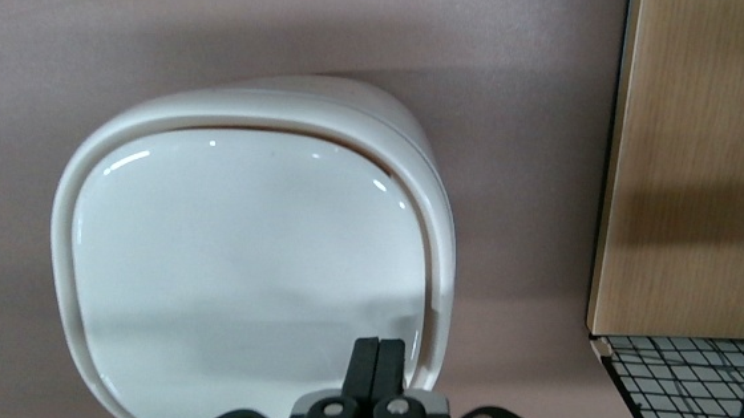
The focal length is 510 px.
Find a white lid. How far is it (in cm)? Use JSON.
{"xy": [253, 228], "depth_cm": 16.3}
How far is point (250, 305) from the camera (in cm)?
16.9
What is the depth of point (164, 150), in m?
0.156
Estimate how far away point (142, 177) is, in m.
0.157
